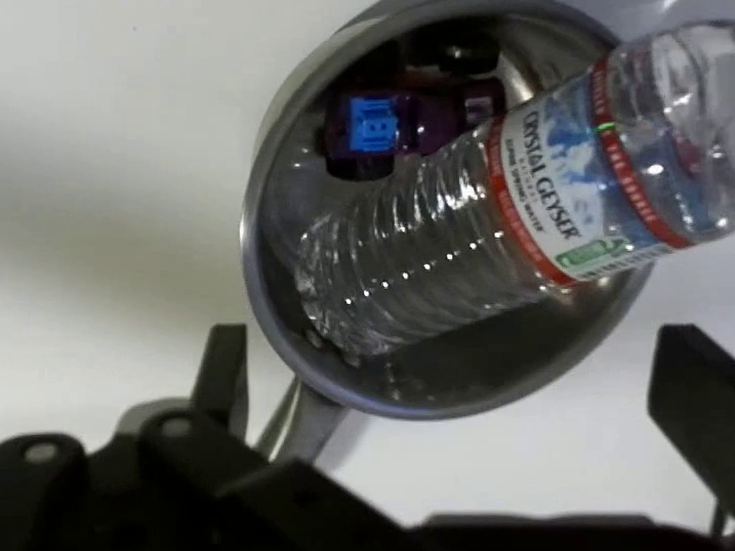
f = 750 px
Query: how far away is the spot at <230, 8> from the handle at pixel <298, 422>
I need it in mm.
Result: 195 millimetres.
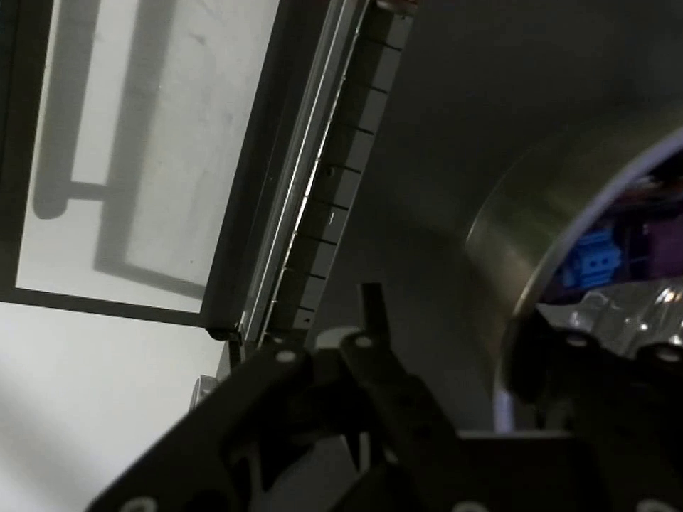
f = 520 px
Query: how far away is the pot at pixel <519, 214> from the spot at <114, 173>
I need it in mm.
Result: 319 millimetres.
